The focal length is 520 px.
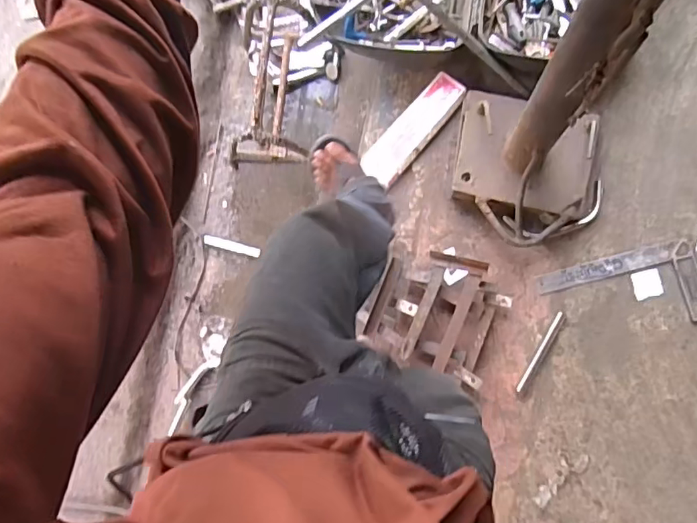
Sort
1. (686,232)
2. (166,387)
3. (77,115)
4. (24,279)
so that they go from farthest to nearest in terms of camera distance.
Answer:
(166,387), (686,232), (77,115), (24,279)

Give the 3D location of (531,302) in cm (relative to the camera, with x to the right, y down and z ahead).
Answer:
(43.7, 9.7, 125.0)

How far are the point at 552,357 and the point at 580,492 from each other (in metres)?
0.306

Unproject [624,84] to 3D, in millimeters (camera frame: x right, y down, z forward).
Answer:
(659, -423, 1250)

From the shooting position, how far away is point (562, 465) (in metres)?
1.198

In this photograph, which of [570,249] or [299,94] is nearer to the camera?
[570,249]

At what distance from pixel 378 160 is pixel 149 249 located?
1050mm

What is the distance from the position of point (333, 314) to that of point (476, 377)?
0.651 metres

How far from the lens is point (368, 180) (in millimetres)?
1100

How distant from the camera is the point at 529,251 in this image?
4.093 ft

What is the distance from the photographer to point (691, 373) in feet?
3.916

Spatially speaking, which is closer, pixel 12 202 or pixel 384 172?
pixel 12 202

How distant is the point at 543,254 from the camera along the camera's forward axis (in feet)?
4.096

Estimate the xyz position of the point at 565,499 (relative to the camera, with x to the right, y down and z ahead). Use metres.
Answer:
(0.494, 0.543, 1.195)

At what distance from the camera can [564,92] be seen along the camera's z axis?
0.852 m

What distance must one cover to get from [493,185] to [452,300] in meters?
0.281

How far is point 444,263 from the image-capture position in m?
1.215

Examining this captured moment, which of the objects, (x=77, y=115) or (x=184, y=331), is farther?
(x=184, y=331)

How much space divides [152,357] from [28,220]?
1319 millimetres

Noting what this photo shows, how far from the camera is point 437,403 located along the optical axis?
2.345 feet

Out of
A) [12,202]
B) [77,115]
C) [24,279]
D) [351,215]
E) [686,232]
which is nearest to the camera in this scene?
[24,279]

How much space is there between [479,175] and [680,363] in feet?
2.060

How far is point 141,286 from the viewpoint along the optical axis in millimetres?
285
